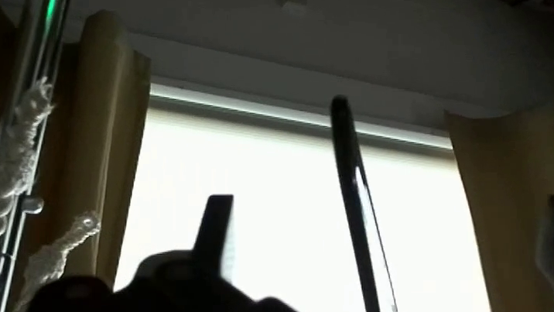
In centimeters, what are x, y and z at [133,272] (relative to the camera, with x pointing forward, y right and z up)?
(119.3, -30.1, -24.3)

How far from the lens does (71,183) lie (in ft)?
3.476

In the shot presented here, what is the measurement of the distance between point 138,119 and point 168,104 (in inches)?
5.24

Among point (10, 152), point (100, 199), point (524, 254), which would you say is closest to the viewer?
point (10, 152)

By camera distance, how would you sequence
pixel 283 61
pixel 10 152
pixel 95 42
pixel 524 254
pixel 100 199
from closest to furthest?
1. pixel 10 152
2. pixel 100 199
3. pixel 95 42
4. pixel 524 254
5. pixel 283 61

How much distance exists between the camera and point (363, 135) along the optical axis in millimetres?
1534

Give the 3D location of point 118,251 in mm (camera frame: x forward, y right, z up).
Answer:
(1116, -310, -187)

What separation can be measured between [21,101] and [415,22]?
5.496 feet

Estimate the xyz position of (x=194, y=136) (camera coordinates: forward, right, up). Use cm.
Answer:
(137.0, -19.9, 4.7)

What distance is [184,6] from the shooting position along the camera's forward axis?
5.096 ft

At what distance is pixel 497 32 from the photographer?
192.7 centimetres

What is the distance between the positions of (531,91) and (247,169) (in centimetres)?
104.7

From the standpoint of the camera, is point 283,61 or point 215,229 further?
point 283,61

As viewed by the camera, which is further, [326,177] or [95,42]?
[326,177]

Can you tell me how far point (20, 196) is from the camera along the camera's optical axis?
0.955ft

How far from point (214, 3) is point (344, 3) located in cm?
41.7

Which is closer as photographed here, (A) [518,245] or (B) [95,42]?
(B) [95,42]

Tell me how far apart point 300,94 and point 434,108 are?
16.43 inches

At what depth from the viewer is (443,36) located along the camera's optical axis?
1.830 m

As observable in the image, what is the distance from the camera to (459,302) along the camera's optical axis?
142.2cm

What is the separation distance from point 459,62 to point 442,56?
0.060 m

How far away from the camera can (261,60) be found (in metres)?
1.529

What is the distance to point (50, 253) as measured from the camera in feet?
1.116
